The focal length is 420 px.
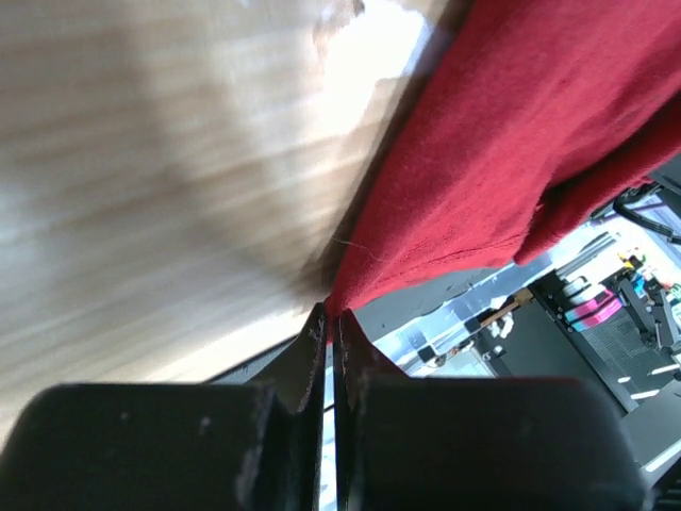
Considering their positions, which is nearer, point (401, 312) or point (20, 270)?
point (20, 270)

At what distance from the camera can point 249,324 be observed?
0.142 meters

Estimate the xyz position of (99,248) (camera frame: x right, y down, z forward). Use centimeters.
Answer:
(-4.0, -0.2, 6.8)

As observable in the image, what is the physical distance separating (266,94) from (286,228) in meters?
0.042

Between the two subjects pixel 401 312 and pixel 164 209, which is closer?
pixel 164 209

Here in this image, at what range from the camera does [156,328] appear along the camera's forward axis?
105mm

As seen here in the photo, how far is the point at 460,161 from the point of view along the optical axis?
0.091 m

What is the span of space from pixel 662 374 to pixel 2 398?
5038mm

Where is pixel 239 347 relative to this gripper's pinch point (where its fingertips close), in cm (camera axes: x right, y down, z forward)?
(-3.6, 1.6, 1.1)

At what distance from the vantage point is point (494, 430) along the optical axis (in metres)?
0.031

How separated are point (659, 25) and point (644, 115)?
0.048m

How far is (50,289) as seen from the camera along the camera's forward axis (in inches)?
2.73

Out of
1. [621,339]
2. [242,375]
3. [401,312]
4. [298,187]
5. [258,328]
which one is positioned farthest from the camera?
[621,339]

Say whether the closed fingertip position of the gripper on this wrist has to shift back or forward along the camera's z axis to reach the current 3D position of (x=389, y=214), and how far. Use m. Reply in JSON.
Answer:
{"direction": "back", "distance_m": 0.048}

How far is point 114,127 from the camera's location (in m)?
0.050

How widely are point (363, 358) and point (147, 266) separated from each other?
0.048m

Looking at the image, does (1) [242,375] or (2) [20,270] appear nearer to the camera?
(2) [20,270]

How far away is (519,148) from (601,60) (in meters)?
0.027

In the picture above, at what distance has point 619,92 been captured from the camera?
0.115m

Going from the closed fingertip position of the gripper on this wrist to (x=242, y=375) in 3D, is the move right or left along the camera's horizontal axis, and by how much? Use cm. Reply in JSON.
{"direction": "left", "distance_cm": 4.0}

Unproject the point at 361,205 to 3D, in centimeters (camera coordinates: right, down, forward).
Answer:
(0.5, -1.4, 11.0)

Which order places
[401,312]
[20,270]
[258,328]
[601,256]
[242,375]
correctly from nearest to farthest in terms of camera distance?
1. [20,270]
2. [258,328]
3. [242,375]
4. [401,312]
5. [601,256]

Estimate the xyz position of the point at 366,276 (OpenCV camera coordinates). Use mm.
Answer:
(8, 6, 128)

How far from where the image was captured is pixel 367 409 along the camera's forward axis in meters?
0.034

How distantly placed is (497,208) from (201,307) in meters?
0.103

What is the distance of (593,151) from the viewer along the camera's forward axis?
14.7 cm

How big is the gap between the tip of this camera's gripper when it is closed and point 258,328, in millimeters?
28
